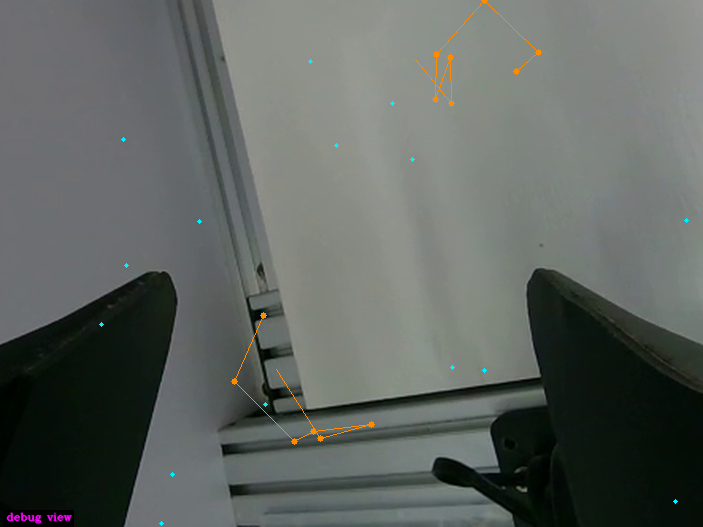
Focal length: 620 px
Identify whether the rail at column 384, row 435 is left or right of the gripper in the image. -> Right
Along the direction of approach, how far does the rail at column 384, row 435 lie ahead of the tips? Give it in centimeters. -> About 6.2 cm
